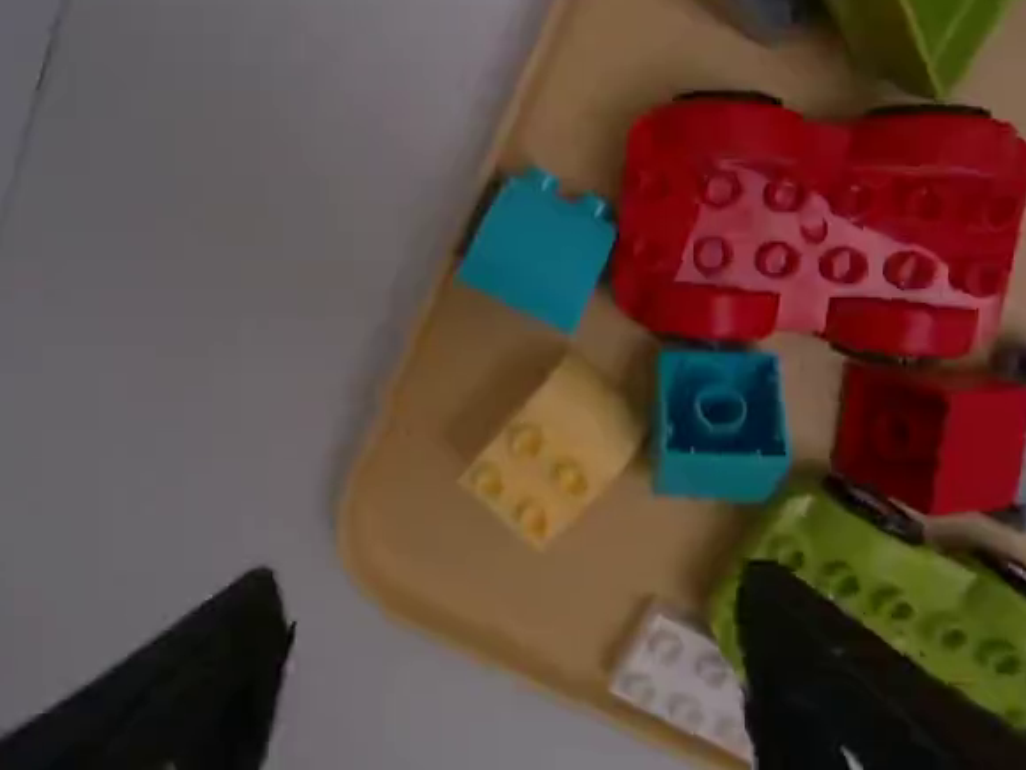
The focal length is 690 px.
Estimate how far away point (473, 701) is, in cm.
23.7
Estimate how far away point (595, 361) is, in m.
0.203
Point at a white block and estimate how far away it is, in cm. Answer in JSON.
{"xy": [681, 684], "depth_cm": 21.5}
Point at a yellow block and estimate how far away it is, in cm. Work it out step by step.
Position in the image: (552, 454)
Edge pixels: (502, 519), (614, 391)
Size in pixels = √((614 − 502)² + (519 − 391)²) = 170 px
True size ≈ 4.9 cm
Distance from the camera = focal length × true size / size in pixels = 690 × 4.9 / 170 = 19.9 cm
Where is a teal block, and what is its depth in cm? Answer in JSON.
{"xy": [720, 425], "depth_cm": 18.1}
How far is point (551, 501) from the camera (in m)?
0.197
